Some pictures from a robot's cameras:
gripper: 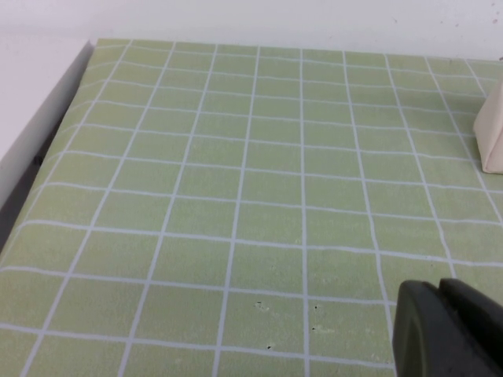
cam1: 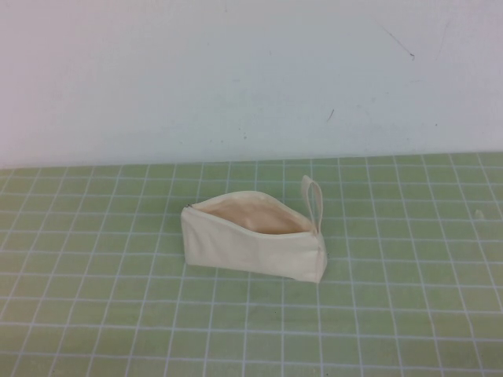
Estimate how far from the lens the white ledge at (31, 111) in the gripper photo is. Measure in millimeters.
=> 508 millimeters.
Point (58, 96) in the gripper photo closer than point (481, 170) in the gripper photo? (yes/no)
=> No.
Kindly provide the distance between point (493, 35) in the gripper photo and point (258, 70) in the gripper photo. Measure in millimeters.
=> 332 millimeters.
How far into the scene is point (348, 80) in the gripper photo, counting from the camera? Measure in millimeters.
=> 609 millimeters.
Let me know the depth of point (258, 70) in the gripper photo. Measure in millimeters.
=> 618 millimeters.
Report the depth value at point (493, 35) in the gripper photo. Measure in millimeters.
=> 658 millimeters.
